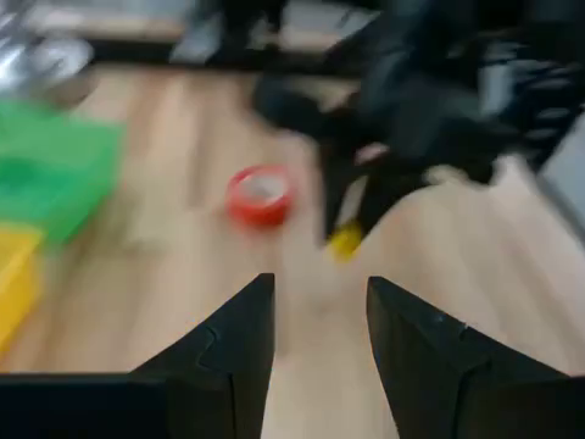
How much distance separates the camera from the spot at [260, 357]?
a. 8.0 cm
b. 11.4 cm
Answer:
a. 8.0 cm
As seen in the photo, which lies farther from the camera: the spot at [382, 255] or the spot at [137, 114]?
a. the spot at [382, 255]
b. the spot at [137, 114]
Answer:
b. the spot at [137, 114]
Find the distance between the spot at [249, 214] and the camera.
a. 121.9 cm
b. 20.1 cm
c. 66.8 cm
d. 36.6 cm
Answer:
d. 36.6 cm
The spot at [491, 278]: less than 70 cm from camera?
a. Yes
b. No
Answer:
a. Yes
